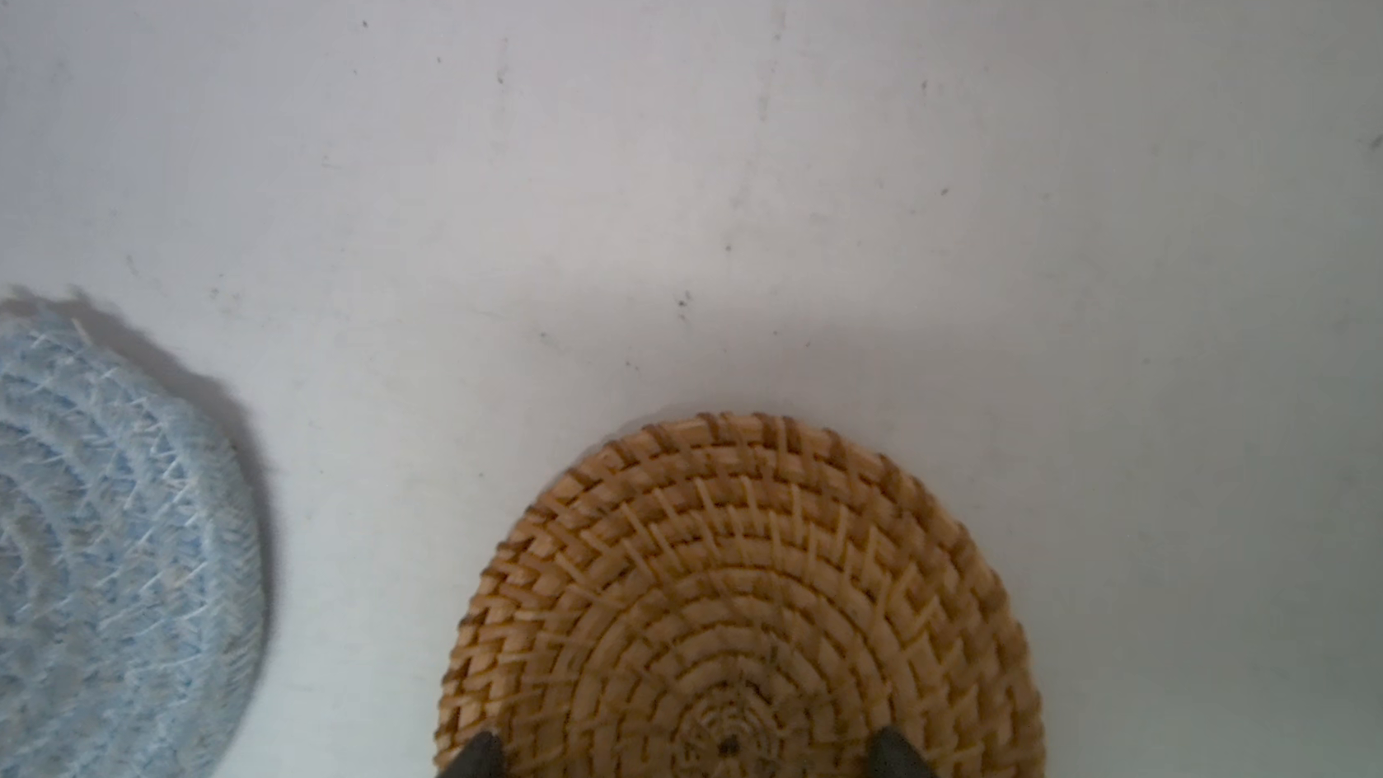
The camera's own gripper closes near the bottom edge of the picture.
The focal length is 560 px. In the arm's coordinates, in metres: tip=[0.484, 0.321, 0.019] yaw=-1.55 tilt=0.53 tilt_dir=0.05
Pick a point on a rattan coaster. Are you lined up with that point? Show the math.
Rattan coaster: pixel (739, 553)
Going straight down, the gripper lands at: (688, 760)
Error right in the picture ≈ 0.008 m
Error up in the picture ≈ 0.034 m
Picture right, in the arm's axes = (cos(yaw), sin(yaw)) = (cos(-1.55), sin(-1.55)) = (0.021, -1.000)
Picture up, in the arm's axes = (-sin(yaw), cos(yaw)) = (1.000, 0.021)
Move = error right · picture right + error up · picture up = 0.008 · (0.021, -1.000) + 0.034 · (1.000, 0.021) = (0.034, -0.007) m
Goal = tip + move = (0.484, 0.321) + (0.034, -0.007) = (0.518, 0.314) m
Distance to move = √(0.034² + (-0.007)²) = 0.035 m
Lined up (within 0.02 m)? 0.035 ≥ 0.02, so no
